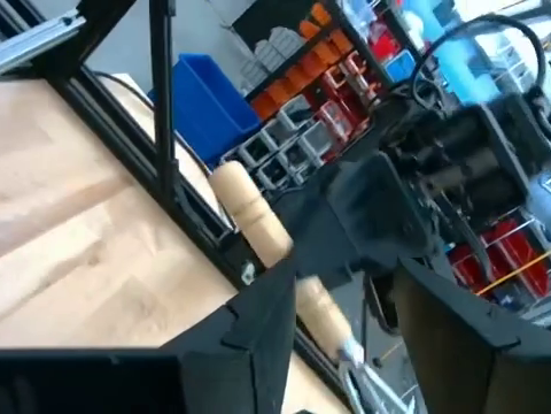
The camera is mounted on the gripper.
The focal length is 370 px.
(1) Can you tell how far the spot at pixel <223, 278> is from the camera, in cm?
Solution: About 58.5 centimetres.
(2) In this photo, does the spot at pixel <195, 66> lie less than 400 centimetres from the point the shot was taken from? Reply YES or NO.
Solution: YES
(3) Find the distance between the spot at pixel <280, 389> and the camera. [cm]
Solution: Roughly 8.3 centimetres.
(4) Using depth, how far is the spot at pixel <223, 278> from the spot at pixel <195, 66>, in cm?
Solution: Just about 211.1 centimetres.
